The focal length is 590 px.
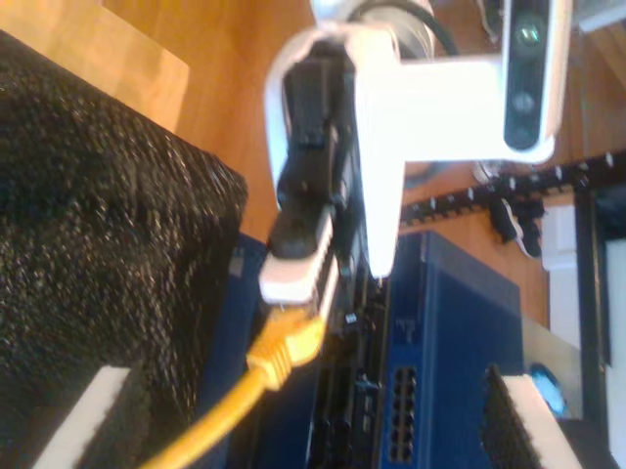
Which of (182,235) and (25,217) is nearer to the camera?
(25,217)

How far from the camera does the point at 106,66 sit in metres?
0.729

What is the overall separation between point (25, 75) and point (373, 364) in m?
0.427

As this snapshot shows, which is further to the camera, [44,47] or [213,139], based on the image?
[213,139]

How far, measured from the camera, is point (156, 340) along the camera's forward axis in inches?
24.38

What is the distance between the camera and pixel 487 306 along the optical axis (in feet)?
2.250

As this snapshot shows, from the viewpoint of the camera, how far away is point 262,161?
7.154ft

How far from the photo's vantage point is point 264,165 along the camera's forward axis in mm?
2181

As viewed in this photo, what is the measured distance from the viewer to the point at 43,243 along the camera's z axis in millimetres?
546

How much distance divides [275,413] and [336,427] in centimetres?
10.1

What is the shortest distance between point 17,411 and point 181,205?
0.840ft

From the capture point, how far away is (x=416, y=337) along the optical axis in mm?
588

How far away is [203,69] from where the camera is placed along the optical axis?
204.6 centimetres

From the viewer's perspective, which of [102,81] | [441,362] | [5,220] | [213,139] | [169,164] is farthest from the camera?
[213,139]

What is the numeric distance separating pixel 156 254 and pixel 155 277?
2.5 cm

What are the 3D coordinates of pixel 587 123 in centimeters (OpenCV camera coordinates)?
(159.9, -65.0, 359.5)

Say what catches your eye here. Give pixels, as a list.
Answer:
- connector [290,347]

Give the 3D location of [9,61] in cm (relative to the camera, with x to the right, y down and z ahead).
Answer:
(-27.9, -15.4, 53.8)
